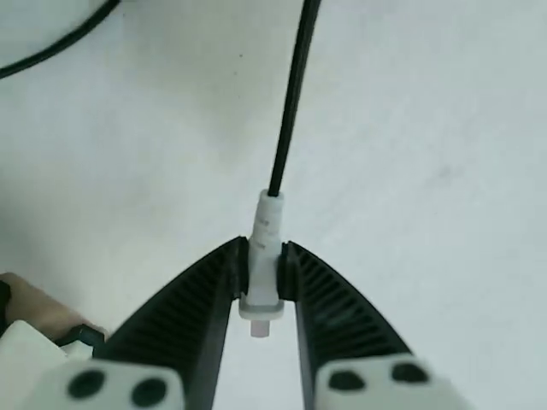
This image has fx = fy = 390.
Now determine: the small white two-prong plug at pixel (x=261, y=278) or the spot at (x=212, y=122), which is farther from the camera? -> The spot at (x=212, y=122), by depth.
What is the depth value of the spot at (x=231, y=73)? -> Roughly 6.5 inches from the viewpoint.
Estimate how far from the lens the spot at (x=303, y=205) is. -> I'd say 7.5 inches.
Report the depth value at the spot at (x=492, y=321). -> Estimated at 9.2 inches.
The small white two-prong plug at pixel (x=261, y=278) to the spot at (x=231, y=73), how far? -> Estimated: 3.4 inches.
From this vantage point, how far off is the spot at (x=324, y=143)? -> Roughly 7.1 inches from the viewpoint.
